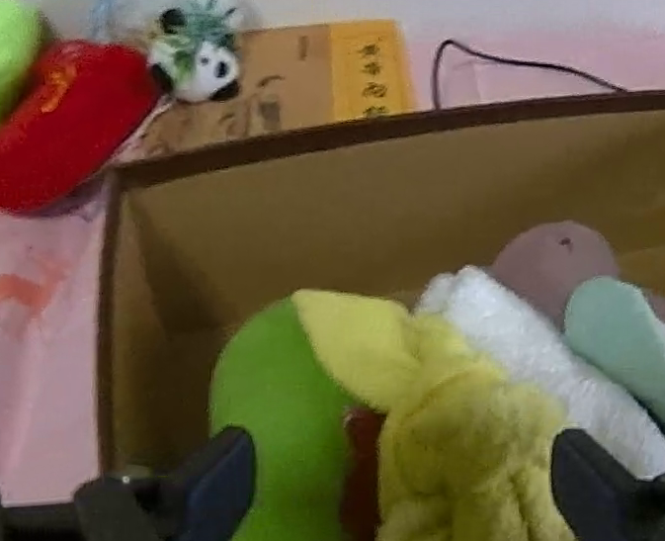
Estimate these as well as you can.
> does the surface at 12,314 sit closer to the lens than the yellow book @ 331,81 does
yes
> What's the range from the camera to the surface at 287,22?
Roughly 57.4 centimeters.
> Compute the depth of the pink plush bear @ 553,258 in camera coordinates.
It's about 32.7 centimeters away.
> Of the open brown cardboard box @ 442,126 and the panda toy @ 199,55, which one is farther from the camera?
The panda toy, I'd say.
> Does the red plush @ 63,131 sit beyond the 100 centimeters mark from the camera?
no
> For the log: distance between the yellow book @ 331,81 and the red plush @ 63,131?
roughly 19.2 centimeters
